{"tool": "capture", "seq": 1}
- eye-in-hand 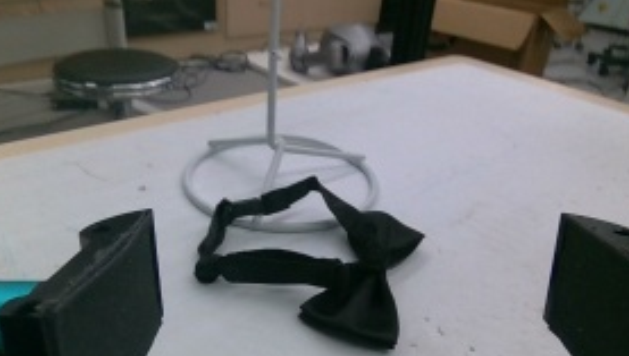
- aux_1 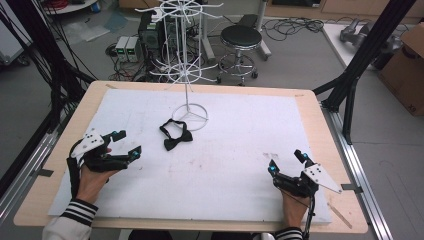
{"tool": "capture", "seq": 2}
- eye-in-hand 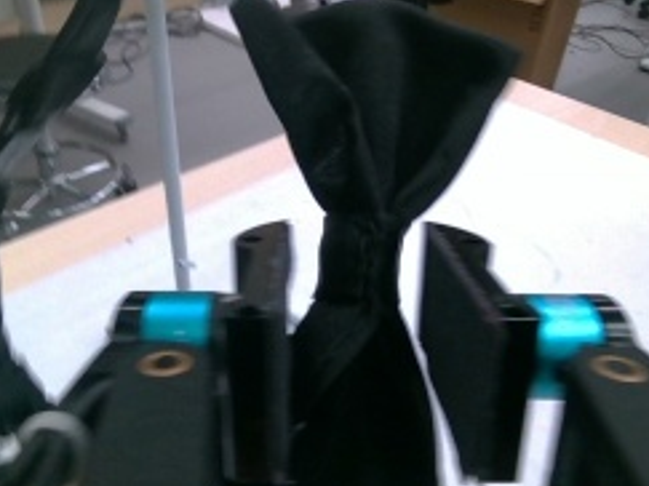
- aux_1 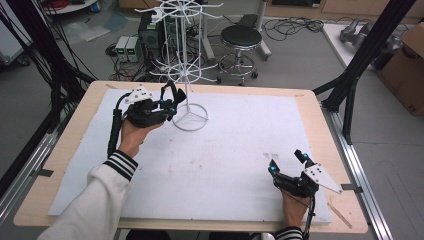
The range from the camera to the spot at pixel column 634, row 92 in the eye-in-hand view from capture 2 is 89 inches.
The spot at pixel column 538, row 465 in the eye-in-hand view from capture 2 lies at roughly 10 inches from the camera.
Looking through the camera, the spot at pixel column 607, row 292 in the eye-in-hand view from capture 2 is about 14 inches away.
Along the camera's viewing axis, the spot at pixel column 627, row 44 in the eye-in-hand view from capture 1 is 148 inches out.
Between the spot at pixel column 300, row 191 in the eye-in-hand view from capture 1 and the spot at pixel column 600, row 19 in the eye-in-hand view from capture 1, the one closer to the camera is the spot at pixel column 300, row 191 in the eye-in-hand view from capture 1.
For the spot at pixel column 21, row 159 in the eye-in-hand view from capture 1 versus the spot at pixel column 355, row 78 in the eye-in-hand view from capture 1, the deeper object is the spot at pixel column 355, row 78 in the eye-in-hand view from capture 1.
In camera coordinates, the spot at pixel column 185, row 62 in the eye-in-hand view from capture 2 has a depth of 90 inches.
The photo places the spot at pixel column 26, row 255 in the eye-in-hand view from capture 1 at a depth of 10 inches.
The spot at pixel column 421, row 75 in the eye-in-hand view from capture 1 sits 25 inches from the camera.
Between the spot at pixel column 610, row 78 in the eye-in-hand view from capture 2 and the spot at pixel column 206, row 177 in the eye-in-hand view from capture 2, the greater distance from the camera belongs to the spot at pixel column 610, row 78 in the eye-in-hand view from capture 2.
